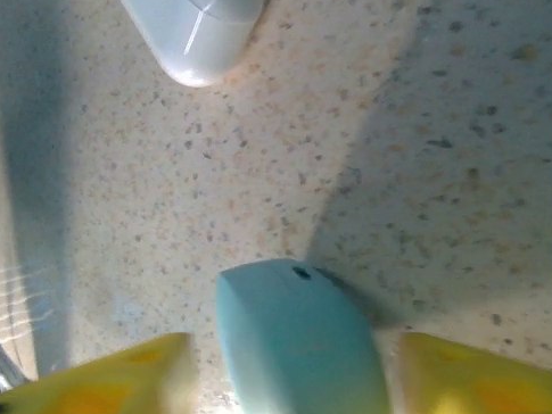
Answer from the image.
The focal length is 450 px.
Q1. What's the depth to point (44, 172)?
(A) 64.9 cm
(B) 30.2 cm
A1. B

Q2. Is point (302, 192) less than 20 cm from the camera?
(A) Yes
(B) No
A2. A

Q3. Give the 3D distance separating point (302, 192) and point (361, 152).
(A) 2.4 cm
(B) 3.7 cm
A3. A

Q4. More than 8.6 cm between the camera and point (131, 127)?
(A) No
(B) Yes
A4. B

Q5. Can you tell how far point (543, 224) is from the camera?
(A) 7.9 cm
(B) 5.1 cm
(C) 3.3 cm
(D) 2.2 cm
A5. A

